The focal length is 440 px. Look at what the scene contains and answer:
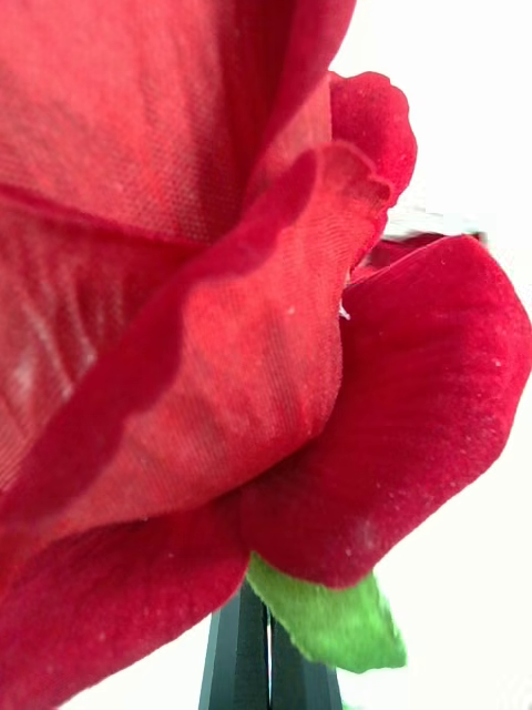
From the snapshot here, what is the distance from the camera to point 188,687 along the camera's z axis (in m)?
0.33

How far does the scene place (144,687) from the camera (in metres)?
0.33

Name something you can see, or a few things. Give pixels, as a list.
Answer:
- rose [222,301]

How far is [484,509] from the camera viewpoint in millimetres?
380
